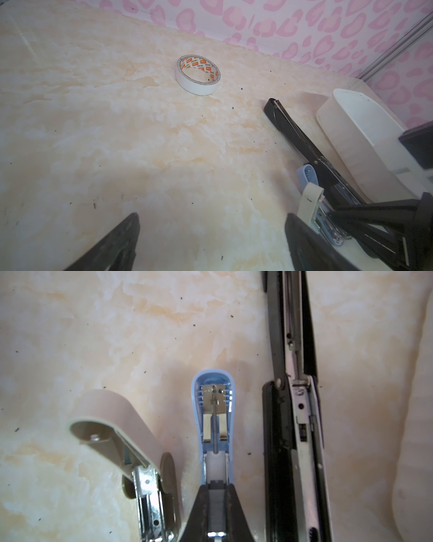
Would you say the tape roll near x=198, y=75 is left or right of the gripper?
left
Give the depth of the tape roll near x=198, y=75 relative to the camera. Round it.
approx. 13 inches
